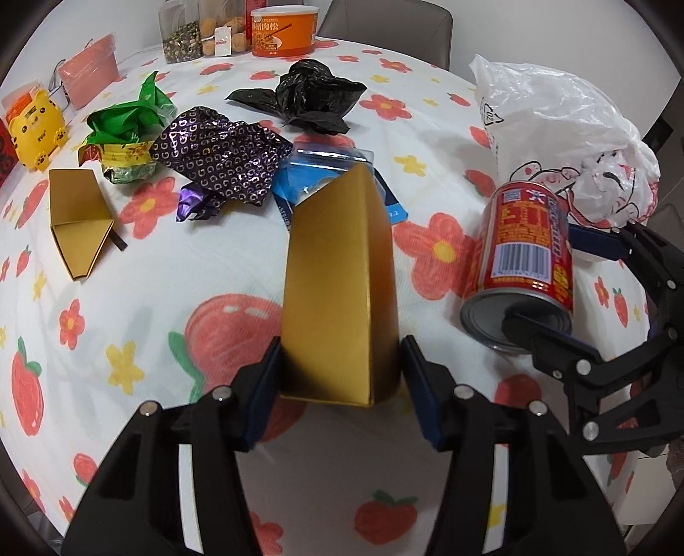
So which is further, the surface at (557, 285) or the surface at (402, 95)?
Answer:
The surface at (402, 95)
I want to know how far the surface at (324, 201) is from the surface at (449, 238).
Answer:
Approximately 100 mm
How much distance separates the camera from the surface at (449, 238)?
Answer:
Approximately 169 mm
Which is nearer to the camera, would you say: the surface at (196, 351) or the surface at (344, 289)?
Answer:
The surface at (344, 289)
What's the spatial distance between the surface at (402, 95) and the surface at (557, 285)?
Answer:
Approximately 277 mm
